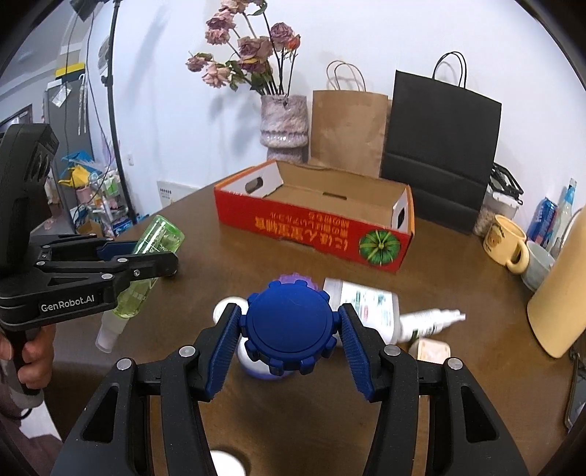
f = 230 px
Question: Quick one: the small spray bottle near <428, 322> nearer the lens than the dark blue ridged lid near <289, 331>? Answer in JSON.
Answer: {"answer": false}

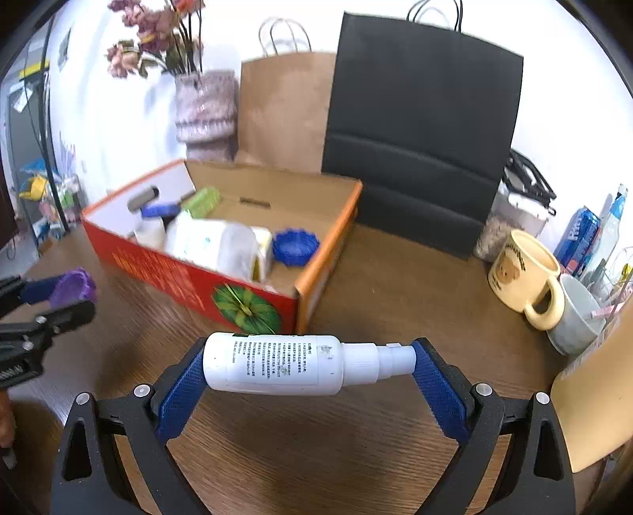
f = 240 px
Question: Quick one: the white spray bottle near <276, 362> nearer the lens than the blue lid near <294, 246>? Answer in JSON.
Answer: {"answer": true}

